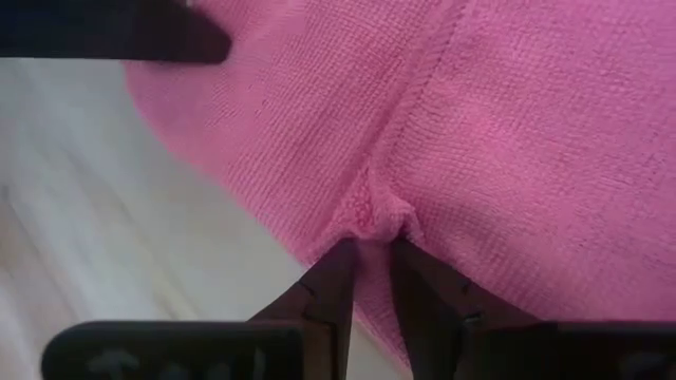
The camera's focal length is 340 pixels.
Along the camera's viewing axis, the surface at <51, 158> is 18.0 centimetres out.
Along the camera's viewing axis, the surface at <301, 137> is 12.7 centimetres out.
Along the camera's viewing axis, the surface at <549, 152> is 10.2 centimetres out.
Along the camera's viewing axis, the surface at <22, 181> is 18.5 centimetres out.
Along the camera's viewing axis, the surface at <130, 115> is 16.5 centimetres out.
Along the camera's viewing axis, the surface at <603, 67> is 9.8 centimetres out.
